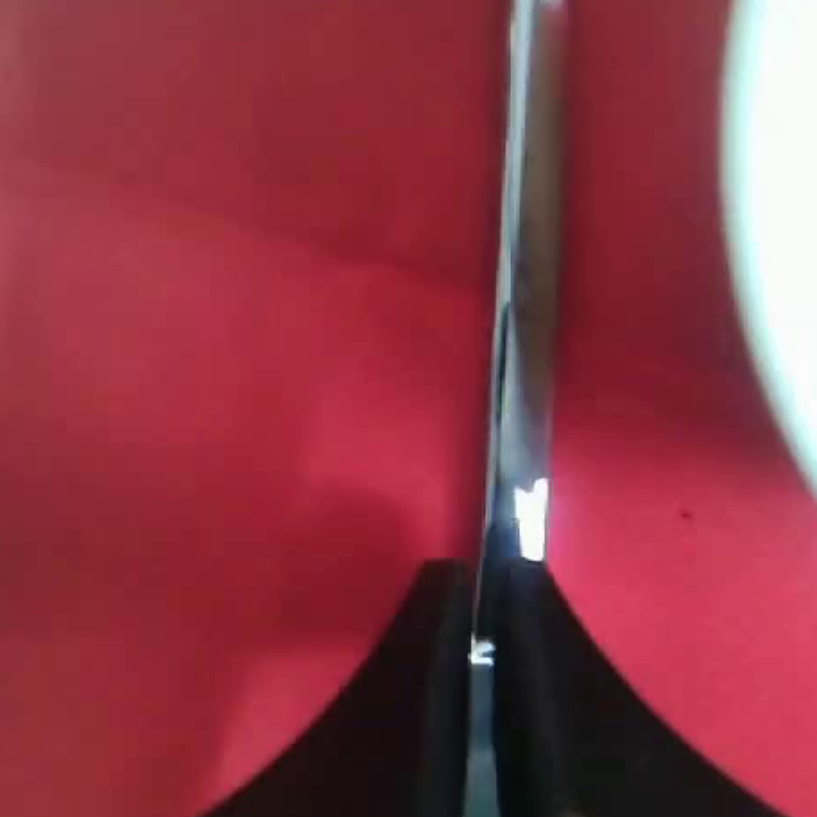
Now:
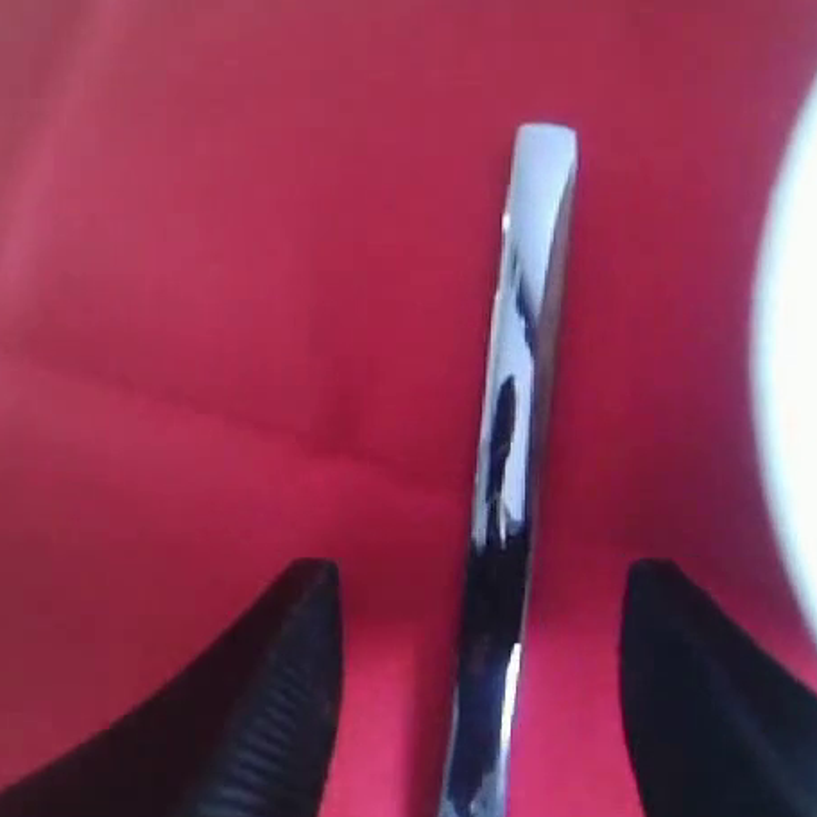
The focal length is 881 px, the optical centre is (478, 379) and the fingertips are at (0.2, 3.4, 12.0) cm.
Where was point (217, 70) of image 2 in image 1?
out of view
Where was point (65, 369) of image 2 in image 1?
[66, 170]
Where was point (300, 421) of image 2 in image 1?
[319, 226]
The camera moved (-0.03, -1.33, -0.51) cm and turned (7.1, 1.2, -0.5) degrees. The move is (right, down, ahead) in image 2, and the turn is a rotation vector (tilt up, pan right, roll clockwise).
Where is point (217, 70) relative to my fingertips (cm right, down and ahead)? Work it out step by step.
Same point in image 1: out of view, so can't triangulate
Depth by eye ≈ 14.0 cm
Right of the camera = (x - centre x) * depth / focal length = (217 - 478) * 14.0 / 881 = -4.1 cm
Down from the camera = (y - centre y) * depth / focal length = (70 - 379) * 14.0 / 881 = -4.9 cm
Offset = (right, down, depth) - fingertips = (-4.1, -4.9, 14.0) - (0.2, 3.4, 12.0) = (-4.3, -8.3, 2.0) cm
Would closing now pinch that exact spot? no
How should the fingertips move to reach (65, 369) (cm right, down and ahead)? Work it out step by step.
Same point in image 1: (66, 170)
Lens distortion: small
With the camera's turn undone = (66, 170) rotated by (-7.1, -1.2, 0.5) degrees = (54, 278)
Parallax in y = 278 - 369 = -91 px
Pixels from centre = 278 - 379 = -101 px
Depth = (focal length * move down - pixels from centre * move ahead) / parallax = (881 * (-1.33) - (-101) * (-0.51)) / (-91) = (-1171.73 - 51.51) / (-91) = -1223.24 / (-91) = 13.4 cm
Right of the camera = (x - centre x) * depth / focal length = (65 - 478) * 13.4 / 881 = -6.3 cm
Down from the camera = (y - centre y) * depth / focal length = (369 - 379) * 13.4 / 881 = -0.2 cm
Offset = (right, down, depth) - fingertips = (-6.3, -0.2, 13.4) - (0.2, 3.4, 12.0) = (-6.5, -3.6, 1.4) cm
Would closing now pinch that exact spot? no
